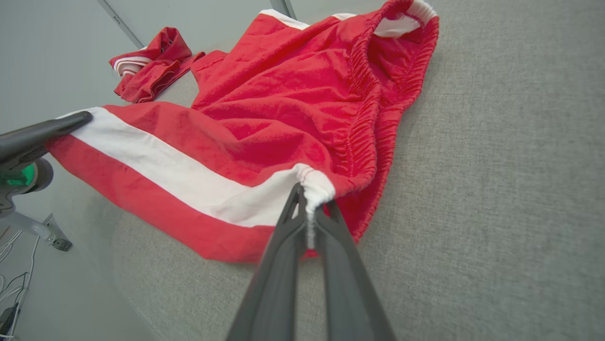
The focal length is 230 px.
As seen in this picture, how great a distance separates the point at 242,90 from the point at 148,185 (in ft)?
0.39

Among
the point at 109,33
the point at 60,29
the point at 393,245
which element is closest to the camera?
the point at 393,245

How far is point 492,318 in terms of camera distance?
8.8cm

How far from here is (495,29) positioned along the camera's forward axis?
6.76 inches

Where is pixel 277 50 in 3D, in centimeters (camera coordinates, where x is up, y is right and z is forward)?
(12.5, -2.6, 24.3)

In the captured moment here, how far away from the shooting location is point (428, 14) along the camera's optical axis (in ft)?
0.51

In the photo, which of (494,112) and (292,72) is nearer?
(494,112)

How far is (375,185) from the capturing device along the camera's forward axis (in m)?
0.13

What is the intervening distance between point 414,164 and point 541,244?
0.06 m

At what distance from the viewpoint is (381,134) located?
0.14m

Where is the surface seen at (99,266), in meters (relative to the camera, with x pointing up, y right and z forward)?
(-0.101, -0.213, 0.237)

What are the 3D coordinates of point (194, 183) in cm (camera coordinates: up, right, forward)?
(-1.0, -8.3, 17.8)

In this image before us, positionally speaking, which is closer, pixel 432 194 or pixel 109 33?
pixel 432 194

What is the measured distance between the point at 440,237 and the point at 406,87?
0.10 meters

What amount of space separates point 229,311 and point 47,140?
0.22 meters

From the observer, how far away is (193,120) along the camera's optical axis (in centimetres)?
18.9

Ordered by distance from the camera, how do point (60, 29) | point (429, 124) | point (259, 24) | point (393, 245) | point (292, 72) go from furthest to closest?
point (60, 29) > point (259, 24) > point (292, 72) > point (429, 124) > point (393, 245)

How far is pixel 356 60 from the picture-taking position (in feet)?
0.52

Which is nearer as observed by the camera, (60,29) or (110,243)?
(110,243)

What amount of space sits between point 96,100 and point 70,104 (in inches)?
3.84

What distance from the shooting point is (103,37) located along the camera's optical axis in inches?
40.54

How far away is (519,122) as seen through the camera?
122 millimetres

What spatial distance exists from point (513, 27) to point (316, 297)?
232 mm
